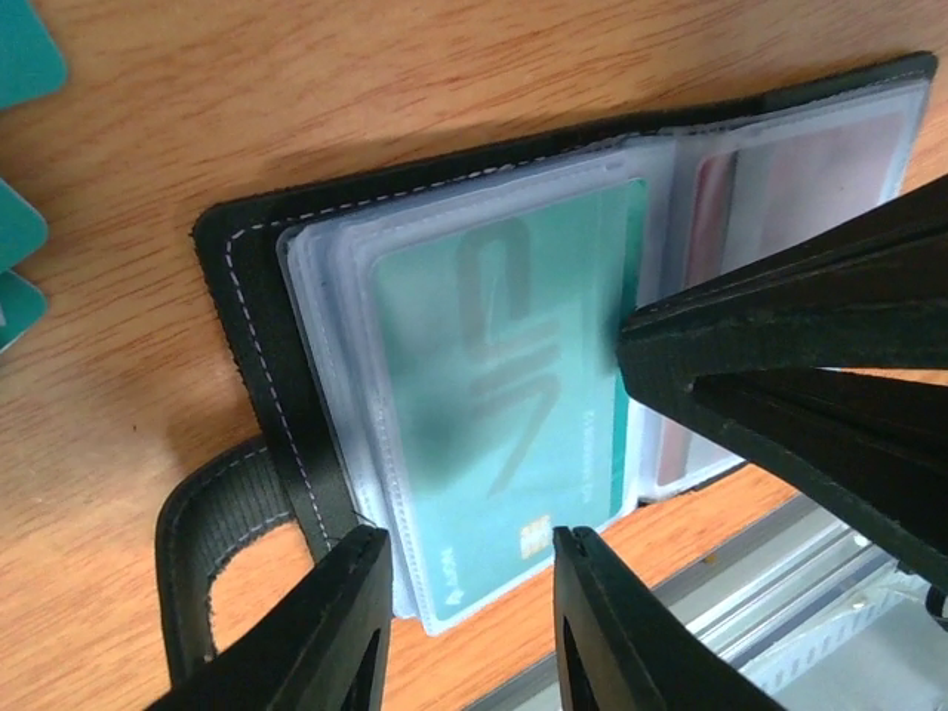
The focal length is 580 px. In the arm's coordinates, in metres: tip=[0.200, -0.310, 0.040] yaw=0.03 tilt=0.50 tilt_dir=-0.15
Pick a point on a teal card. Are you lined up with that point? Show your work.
Teal card: pixel (505, 400)
Spot straight below the gripper: (430, 490)
Offset right in the picture ~ 0.015 m
Offset up in the picture ~ 0.016 m
Picture right, in the arm's axes = (cos(yaw), sin(yaw)) = (cos(0.03), sin(0.03)) = (1.000, 0.030)
Picture up, in the arm's axes = (-sin(yaw), cos(yaw)) = (-0.030, 1.000)
Move = offset right * picture right + offset up * picture up = 0.015 * (1.000, 0.030) + 0.016 * (-0.030, 1.000) = (0.015, 0.016) m
New position = tip + move = (0.200, -0.310) + (0.015, 0.016) = (0.215, -0.294) m
Length of the move = sqrt(0.015**2 + 0.016**2) = 0.022 m
Lined up (within 0.02 m)? 0.022 >= 0.02, so no
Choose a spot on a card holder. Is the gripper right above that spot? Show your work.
Card holder: pixel (243, 319)
Spot straight below the gripper: (430, 490)
Offset right in the picture ~ -0.025 m
Offset up in the picture ~ 0.037 m
Picture right, in the arm's axes = (cos(yaw), sin(yaw)) = (cos(0.03), sin(0.03)) = (1.000, 0.030)
Picture up, in the arm's axes = (-sin(yaw), cos(yaw)) = (-0.030, 1.000)
Move = offset right * picture right + offset up * picture up = -0.025 * (1.000, 0.030) + 0.037 * (-0.030, 1.000) = (-0.026, 0.036) m
New position = tip + move = (0.200, -0.310) + (-0.026, 0.036) = (0.174, -0.274) m
Length of the move = sqrt((-0.026)**2 + 0.036**2) = 0.044 m
Lined up (within 0.02 m)? 0.044 >= 0.02, so no
